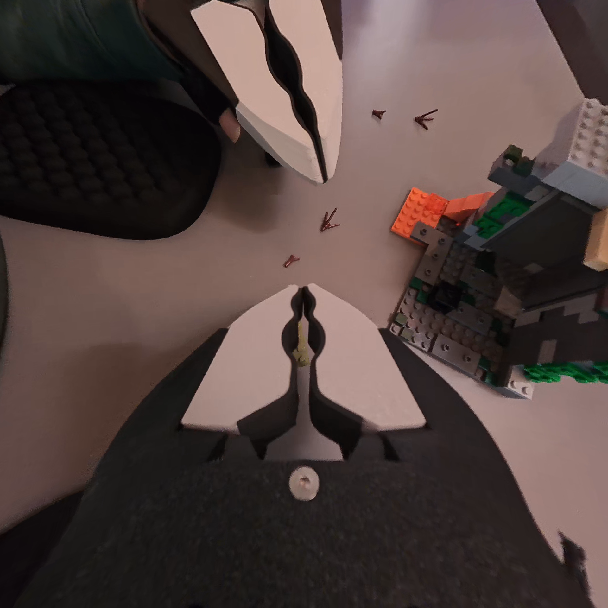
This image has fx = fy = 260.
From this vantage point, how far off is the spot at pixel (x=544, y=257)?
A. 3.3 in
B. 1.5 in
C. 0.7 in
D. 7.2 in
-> D
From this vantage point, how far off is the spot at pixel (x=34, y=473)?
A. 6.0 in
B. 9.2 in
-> A
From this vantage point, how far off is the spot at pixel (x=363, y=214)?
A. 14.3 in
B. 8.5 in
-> B
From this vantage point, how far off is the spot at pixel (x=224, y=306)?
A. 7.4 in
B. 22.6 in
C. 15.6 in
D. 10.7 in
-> A
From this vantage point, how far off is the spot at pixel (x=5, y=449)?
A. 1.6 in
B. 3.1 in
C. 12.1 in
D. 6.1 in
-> D
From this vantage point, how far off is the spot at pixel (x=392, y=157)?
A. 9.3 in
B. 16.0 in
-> A
